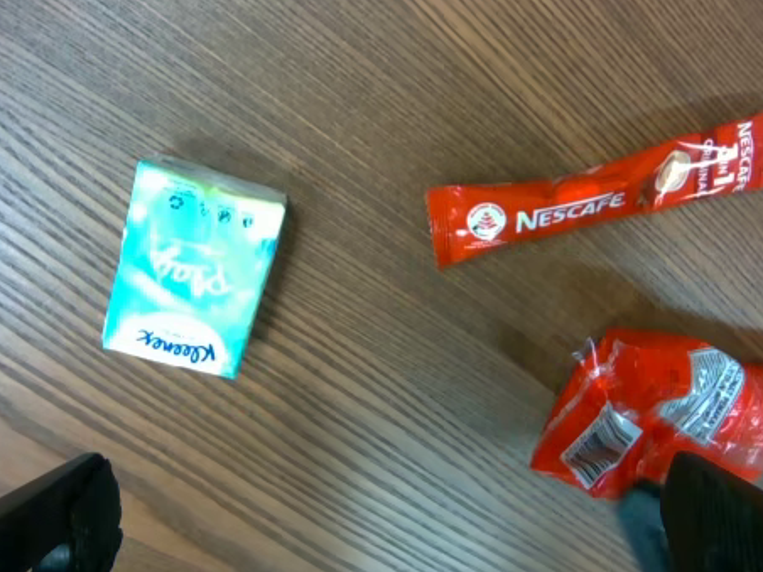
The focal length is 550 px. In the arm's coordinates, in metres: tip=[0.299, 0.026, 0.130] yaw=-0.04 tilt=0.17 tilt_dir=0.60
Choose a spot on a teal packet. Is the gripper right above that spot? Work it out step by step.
Teal packet: at (205, 215)
Spot straight below the gripper: (343, 252)
Offset right in the image ≈ -0.048 m
Offset up in the image ≈ 0.023 m
Image right, in the arm's axes = (cos(yaw), sin(yaw)) = (cos(-0.04), sin(-0.04)) = (0.999, -0.040)
Image up, in the arm's axes = (-sin(yaw), cos(yaw)) = (0.040, 0.999)
Move = offset right * image right + offset up * image up = -0.048 * (0.999, -0.040) + 0.023 * (0.040, 0.999) = (-0.047, 0.025) m
Goal = tip + move = (0.299, 0.026) + (-0.047, 0.025) = (0.252, 0.051) m
Length of the move = sqrt((-0.047)^2 + 0.025^2) = 0.053 m
Lined up (within 0.02 m)? 0.053 >= 0.02, so no
